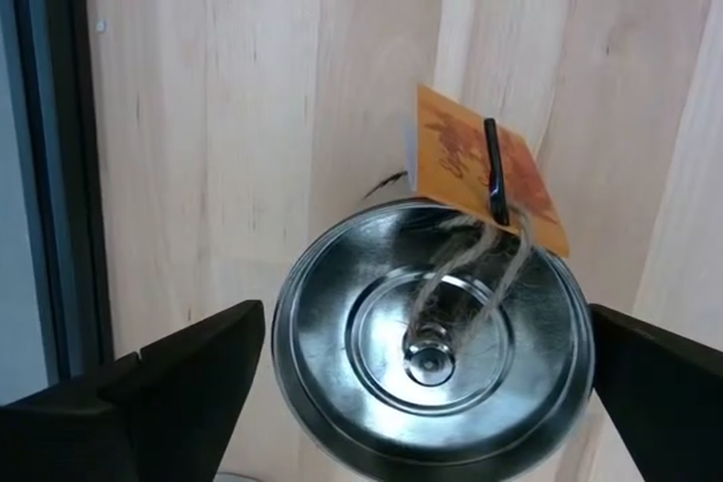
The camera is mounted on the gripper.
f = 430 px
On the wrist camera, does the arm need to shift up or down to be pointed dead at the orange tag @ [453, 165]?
up

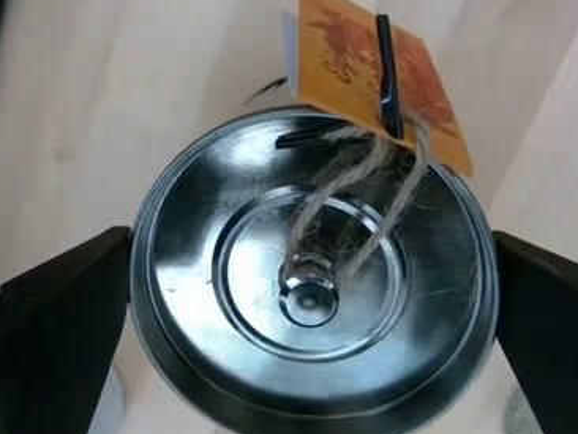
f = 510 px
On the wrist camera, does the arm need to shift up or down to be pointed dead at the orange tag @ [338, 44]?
up

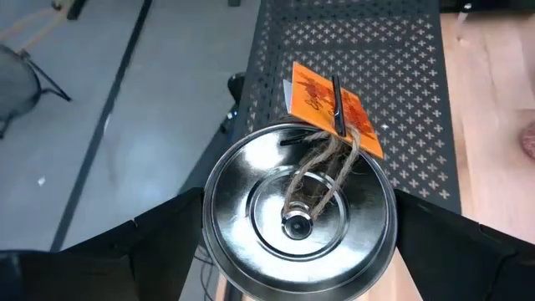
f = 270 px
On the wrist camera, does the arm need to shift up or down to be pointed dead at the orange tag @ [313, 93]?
up

